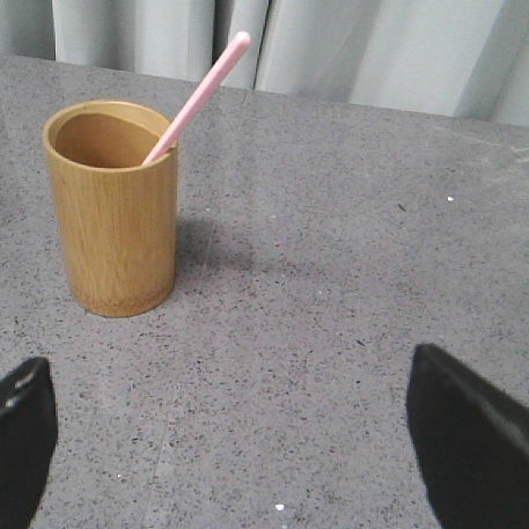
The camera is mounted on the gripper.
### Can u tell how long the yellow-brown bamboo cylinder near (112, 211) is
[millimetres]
146 millimetres.

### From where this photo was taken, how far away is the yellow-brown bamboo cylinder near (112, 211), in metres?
0.336 metres.

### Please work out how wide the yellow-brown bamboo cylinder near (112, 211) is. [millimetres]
75 millimetres.

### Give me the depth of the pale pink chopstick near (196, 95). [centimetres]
30.4 centimetres.

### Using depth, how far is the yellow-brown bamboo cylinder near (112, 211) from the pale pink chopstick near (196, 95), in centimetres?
8.5 centimetres.

